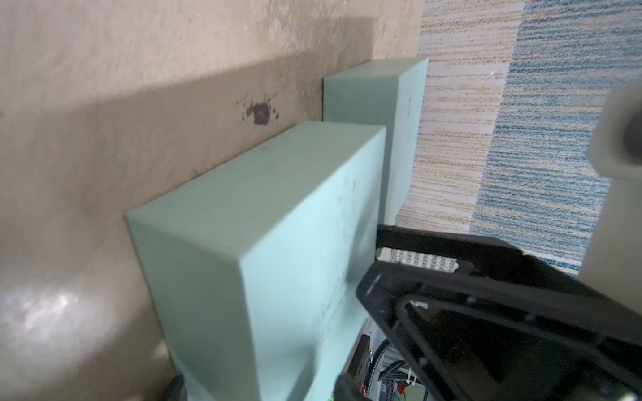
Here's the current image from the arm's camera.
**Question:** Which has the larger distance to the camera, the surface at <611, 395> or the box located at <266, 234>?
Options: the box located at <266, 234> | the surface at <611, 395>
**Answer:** the surface at <611, 395>

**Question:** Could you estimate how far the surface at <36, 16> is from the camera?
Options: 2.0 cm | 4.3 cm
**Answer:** 4.3 cm

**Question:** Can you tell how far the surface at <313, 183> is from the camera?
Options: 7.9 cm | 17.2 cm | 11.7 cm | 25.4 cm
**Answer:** 7.9 cm

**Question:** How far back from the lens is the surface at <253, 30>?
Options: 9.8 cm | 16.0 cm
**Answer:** 9.8 cm

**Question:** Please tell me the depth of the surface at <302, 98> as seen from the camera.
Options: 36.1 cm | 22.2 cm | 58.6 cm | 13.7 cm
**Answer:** 13.7 cm

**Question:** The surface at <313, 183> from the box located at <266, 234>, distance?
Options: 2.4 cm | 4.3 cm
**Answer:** 2.4 cm

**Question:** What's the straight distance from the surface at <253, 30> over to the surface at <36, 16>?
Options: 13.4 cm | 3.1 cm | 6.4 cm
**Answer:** 6.4 cm

